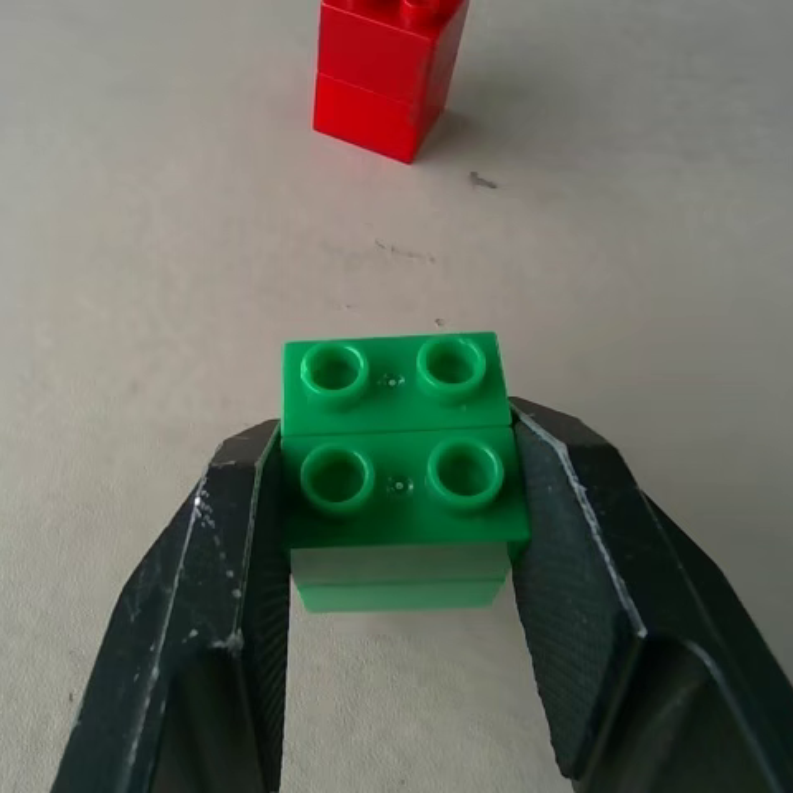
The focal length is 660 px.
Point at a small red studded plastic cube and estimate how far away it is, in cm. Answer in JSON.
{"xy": [387, 50], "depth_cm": 15.0}
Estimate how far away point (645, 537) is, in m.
0.06
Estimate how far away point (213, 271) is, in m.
0.15
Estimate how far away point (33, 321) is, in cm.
14.1
